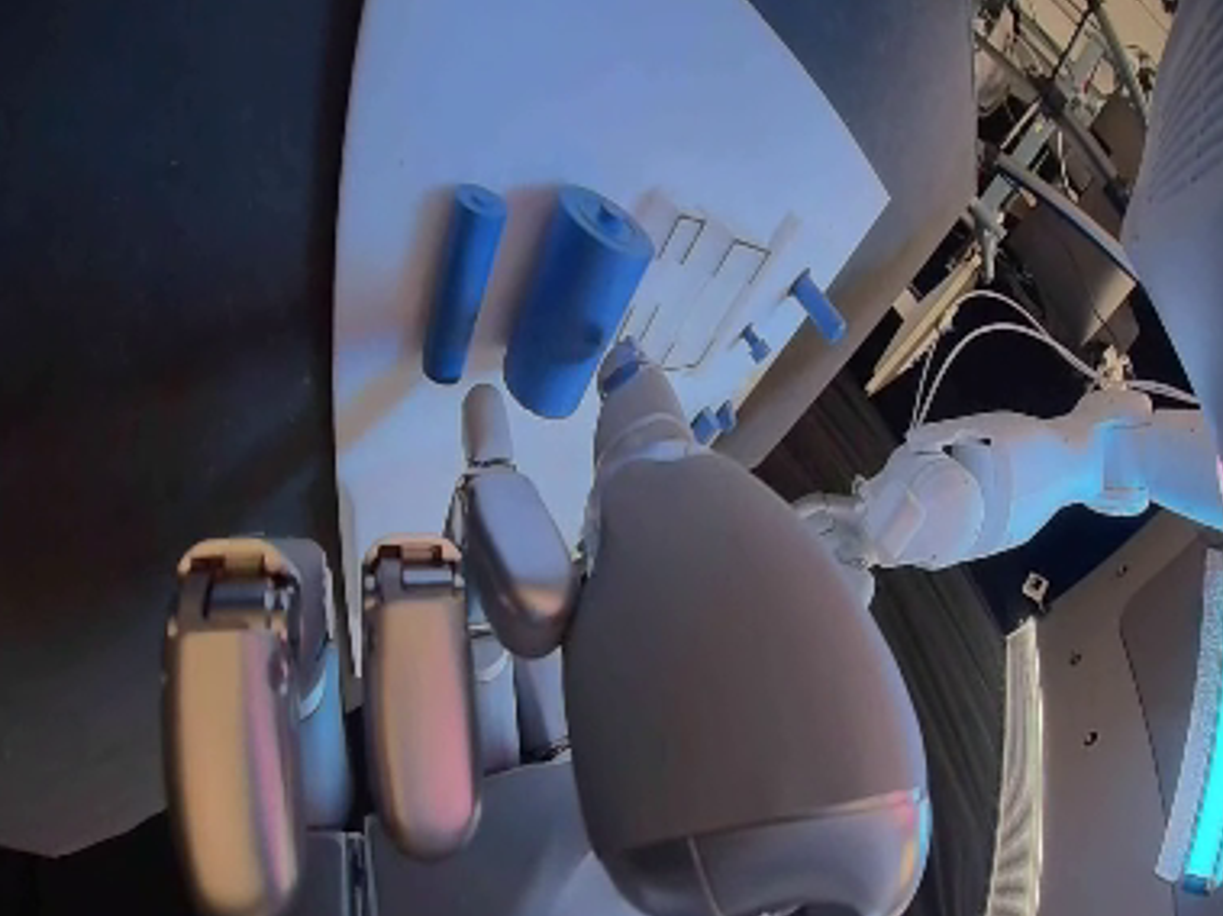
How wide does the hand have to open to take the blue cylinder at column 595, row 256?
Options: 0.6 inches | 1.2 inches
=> 1.2 inches
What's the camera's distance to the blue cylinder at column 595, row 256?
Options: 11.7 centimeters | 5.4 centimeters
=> 11.7 centimeters
